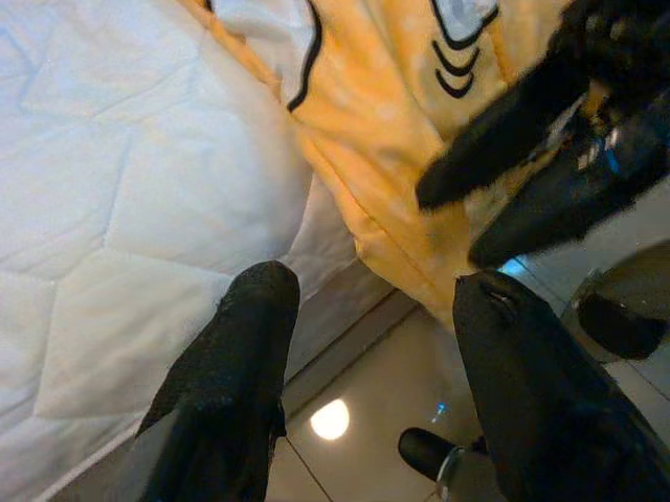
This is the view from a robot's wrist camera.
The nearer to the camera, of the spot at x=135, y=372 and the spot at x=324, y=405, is the spot at x=135, y=372.
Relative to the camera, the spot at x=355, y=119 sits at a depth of 22.7 cm.
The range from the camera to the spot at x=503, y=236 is 14.3 cm.
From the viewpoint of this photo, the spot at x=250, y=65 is 28.0 cm away.
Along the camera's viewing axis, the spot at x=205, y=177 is 27.3 cm out.
